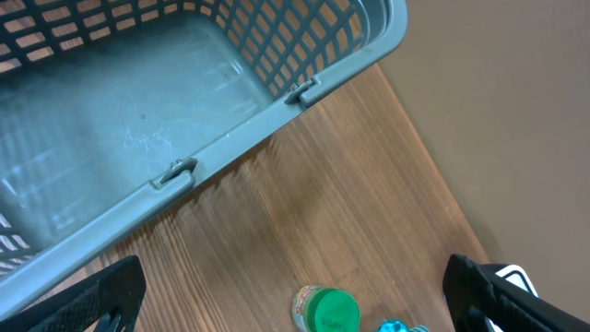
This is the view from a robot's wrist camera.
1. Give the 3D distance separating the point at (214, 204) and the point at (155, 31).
27.1 centimeters.
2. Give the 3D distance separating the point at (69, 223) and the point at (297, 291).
31.2 centimeters.
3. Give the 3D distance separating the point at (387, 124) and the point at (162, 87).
42.6 centimeters.
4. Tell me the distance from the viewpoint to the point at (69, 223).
34.6 centimeters.
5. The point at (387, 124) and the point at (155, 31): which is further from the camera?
The point at (387, 124).
